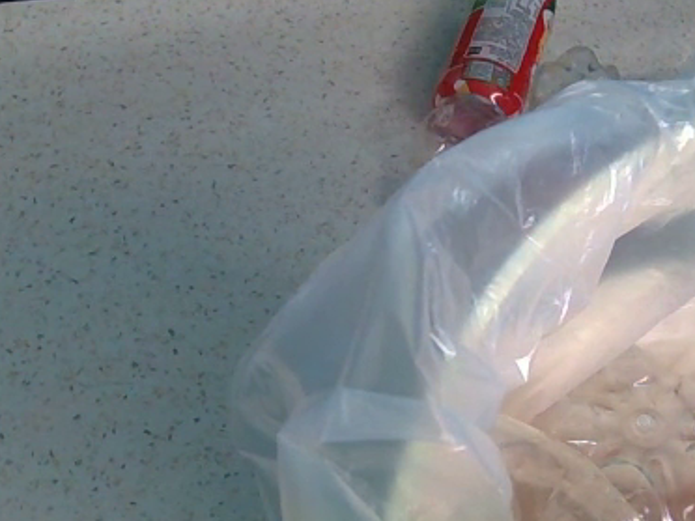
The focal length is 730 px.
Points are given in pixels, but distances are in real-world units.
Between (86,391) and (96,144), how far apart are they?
6.34 inches

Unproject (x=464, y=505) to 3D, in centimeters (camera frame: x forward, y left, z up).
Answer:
(6.8, -1.1, -2.3)

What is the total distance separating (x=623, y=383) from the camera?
0.640 ft

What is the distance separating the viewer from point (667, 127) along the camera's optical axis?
11.0cm

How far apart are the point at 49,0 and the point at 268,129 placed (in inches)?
7.02

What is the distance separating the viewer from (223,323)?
0.410 m

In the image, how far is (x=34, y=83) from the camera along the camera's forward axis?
1.533ft

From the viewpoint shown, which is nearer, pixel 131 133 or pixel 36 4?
pixel 131 133

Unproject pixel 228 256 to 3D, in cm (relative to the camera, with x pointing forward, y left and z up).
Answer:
(43.2, 7.0, 0.2)

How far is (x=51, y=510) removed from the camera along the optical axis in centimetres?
34.2

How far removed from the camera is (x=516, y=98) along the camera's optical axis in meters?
0.474

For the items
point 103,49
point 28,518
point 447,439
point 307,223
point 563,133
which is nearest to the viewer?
point 447,439

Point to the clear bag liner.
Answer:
(387, 331)

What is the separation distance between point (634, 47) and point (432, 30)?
0.586 ft

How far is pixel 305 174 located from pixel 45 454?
0.749 feet

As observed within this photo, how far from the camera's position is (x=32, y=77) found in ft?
1.540

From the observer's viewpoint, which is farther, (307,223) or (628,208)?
(307,223)

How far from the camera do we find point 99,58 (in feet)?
1.600
